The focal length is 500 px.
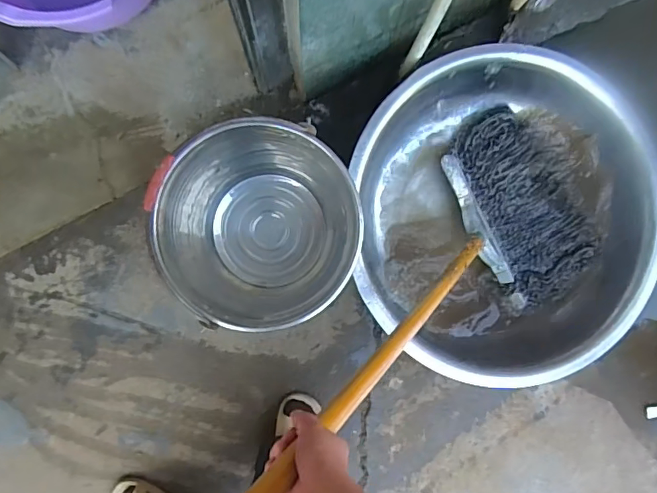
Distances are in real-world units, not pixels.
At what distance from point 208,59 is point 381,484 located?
996 millimetres

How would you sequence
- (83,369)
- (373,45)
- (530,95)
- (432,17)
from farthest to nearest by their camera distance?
(530,95), (83,369), (373,45), (432,17)

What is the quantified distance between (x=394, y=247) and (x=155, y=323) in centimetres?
52.4

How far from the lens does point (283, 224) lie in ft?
3.416

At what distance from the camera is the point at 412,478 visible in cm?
109.5

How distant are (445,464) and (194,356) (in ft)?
1.948

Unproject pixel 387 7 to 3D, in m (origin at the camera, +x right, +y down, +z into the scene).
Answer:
(0.100, -0.402, 0.846)

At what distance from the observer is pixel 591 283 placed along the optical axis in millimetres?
1073

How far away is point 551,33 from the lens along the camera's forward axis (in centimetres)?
113.2

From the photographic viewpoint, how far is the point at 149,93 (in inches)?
43.48

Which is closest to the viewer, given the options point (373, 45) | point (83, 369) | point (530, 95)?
point (373, 45)

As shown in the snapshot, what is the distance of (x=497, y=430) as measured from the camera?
1.115m

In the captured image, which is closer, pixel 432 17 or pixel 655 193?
pixel 432 17

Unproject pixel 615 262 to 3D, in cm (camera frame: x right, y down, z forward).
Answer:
(61.7, 3.3, 106.2)

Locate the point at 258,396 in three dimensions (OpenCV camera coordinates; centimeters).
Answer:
(-15.0, 32.3, 109.5)

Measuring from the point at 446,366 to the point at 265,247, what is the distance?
43.0 centimetres

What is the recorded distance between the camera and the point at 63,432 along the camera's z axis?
1.058 m

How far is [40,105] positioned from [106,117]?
12.1cm

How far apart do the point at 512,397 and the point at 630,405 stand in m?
0.293

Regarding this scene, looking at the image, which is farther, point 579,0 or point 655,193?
point 579,0

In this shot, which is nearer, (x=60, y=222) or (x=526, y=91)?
(x=60, y=222)

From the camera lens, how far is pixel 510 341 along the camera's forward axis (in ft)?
3.456

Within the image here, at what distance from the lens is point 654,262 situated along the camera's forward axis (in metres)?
0.988
